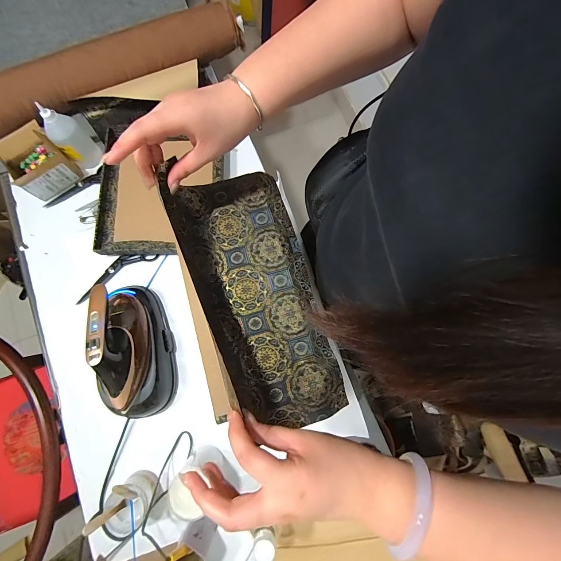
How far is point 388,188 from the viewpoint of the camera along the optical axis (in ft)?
0.764

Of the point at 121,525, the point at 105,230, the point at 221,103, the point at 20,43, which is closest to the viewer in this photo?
the point at 221,103

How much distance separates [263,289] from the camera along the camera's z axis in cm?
41.3

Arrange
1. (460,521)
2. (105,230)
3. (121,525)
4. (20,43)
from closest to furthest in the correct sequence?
(460,521)
(121,525)
(105,230)
(20,43)

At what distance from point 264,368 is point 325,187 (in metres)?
0.299

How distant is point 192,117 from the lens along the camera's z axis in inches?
11.86

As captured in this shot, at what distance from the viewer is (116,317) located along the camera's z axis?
654mm

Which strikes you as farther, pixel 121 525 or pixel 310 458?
pixel 121 525

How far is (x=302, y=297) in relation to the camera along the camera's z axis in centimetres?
41.4

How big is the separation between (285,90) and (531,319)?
0.320m

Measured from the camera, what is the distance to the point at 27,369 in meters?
0.710

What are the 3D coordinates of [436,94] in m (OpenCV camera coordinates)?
(0.099, -0.119, 0.194)

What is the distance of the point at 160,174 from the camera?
345 millimetres

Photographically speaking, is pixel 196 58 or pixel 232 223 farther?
pixel 196 58

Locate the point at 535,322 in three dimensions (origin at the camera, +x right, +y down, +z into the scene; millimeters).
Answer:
(124, 20, 152)

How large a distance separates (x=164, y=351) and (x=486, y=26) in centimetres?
71.7

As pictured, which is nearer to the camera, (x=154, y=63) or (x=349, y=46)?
(x=349, y=46)

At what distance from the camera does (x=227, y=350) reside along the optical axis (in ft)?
1.280

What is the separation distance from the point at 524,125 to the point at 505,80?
0.089 feet

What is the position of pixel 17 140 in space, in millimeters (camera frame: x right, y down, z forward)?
(-637, -339, 692)

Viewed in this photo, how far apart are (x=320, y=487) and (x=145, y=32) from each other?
1047 millimetres

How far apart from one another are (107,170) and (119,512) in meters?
0.804

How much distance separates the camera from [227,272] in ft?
1.360
